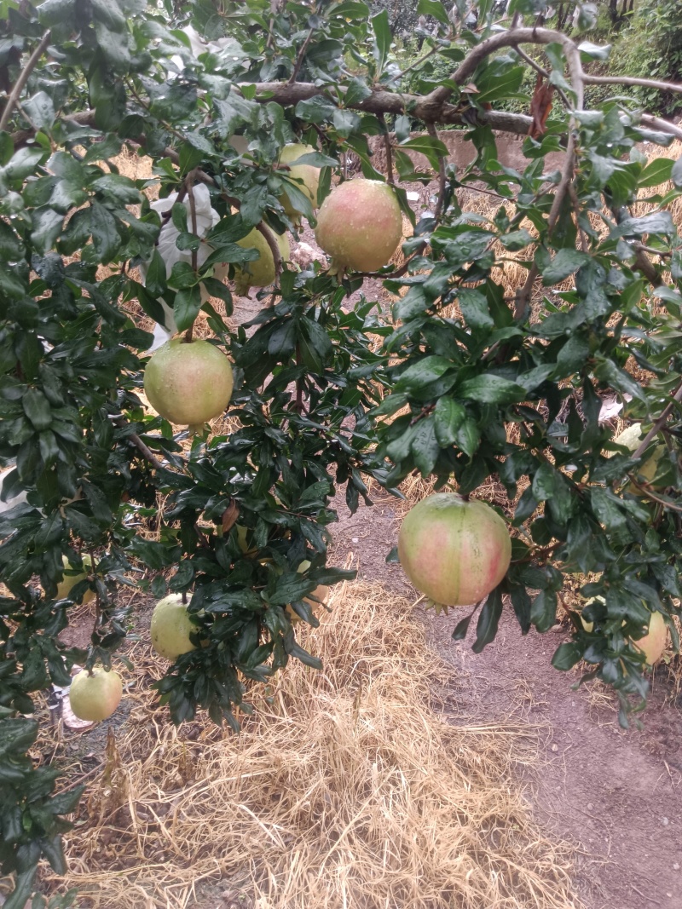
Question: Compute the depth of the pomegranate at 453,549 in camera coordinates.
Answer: 74.6 cm

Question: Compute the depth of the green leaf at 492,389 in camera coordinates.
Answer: 64.4 cm

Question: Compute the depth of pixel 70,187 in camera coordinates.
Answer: 63.7 cm

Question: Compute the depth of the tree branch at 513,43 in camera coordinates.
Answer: 71.7 cm

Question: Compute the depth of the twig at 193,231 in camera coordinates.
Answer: 79.1 cm

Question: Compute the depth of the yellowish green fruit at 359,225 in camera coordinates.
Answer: 78.4 cm

